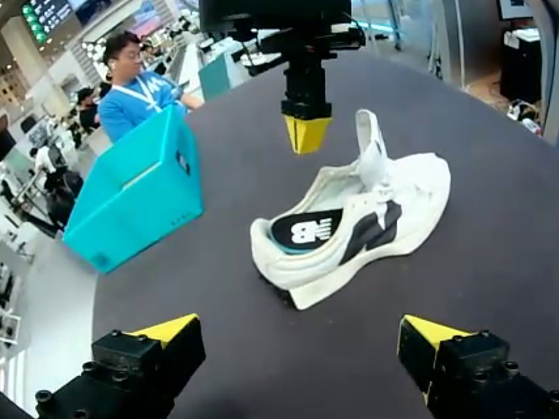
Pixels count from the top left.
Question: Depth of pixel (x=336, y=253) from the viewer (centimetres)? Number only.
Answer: 28.5

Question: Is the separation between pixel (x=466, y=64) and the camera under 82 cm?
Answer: nope

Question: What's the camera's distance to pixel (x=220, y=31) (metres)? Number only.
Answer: 0.170

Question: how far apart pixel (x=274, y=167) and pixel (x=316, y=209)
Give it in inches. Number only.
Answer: 9.3

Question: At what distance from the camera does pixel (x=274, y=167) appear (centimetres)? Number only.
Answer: 54.9

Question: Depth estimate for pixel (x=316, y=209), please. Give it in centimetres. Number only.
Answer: 33.4

